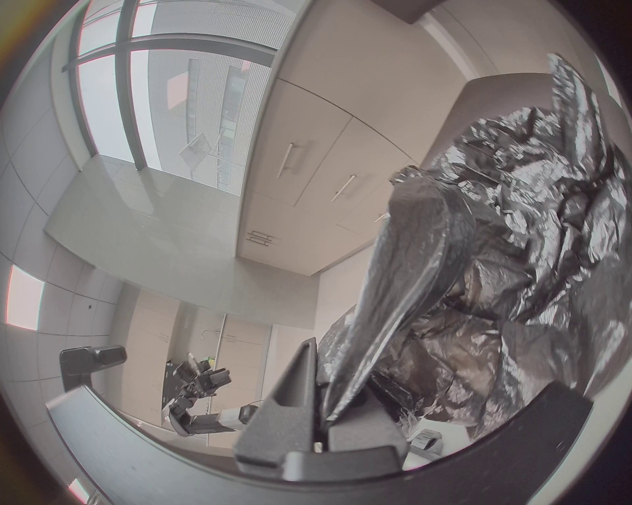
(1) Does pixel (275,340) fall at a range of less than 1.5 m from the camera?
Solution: No.
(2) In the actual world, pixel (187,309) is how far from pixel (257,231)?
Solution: ~2.34 m.
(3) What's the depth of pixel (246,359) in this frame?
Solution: ~2.21 m.
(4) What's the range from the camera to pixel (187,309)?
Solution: ~2.22 m.
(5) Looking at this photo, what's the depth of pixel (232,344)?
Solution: ~2.21 m.
